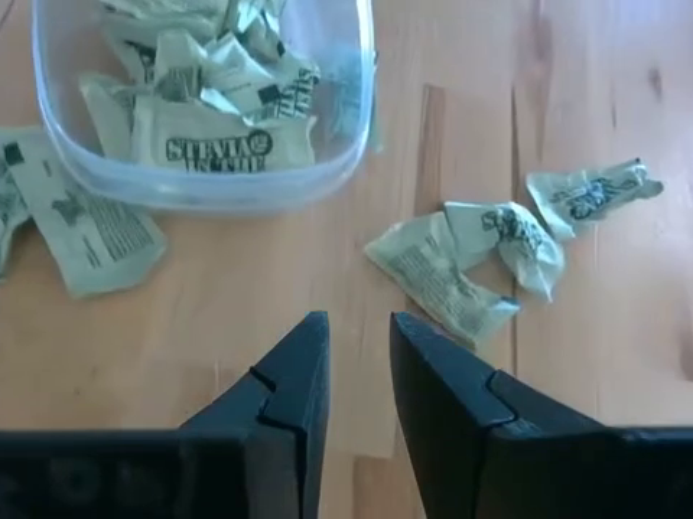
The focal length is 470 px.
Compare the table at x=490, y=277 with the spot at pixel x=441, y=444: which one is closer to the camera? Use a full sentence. From the camera's viewpoint, the closer of the table at x=490, y=277 and the spot at pixel x=441, y=444 is the spot at pixel x=441, y=444.
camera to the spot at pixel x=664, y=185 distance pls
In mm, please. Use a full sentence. The estimated depth of the spot at pixel x=664, y=185 from the camera is 230 mm.
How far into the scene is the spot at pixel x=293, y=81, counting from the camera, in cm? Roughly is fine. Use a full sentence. The camera sees the spot at pixel x=293, y=81 at a depth of 18 cm.
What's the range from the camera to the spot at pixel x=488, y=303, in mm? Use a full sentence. The range from the camera to the spot at pixel x=488, y=303 is 175 mm.
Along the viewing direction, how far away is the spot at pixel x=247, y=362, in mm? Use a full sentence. Measured from the camera, the spot at pixel x=247, y=362 is 154 mm away.
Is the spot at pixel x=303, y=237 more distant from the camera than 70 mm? yes
